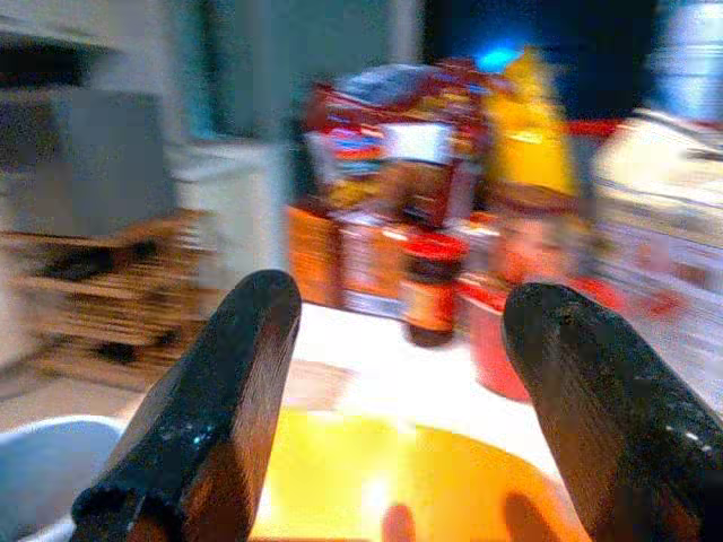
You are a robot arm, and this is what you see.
1. Need depth of the point at (x=506, y=340) from the camera.
Options: 6.7 centimeters | 4.3 centimeters | 10.3 centimeters | 2.8 centimeters
10.3 centimeters
2. Find the distance between the point at (x=551, y=446) and the point at (x=525, y=303).
Options: 2.7 centimeters | 1.5 centimeters
2.7 centimeters
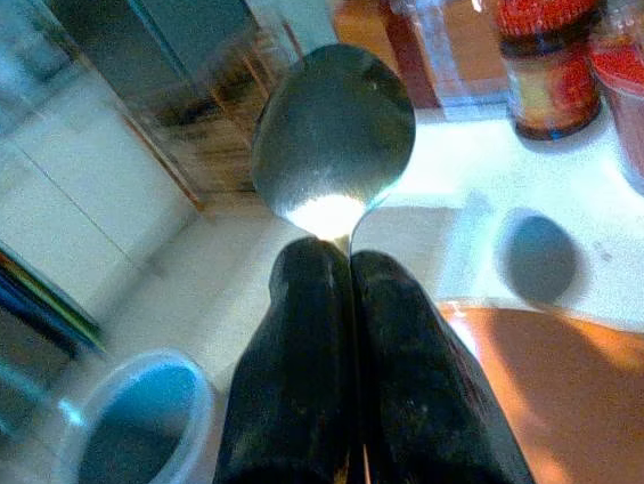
3. Need depth of the point at (x=480, y=54) from the camera.
Options: 68.2 centimeters | 37.3 centimeters
37.3 centimeters
4. Find the distance between the point at (x=383, y=343) and the point at (x=285, y=202).
Options: 6.2 centimeters | 11.7 centimeters
6.2 centimeters
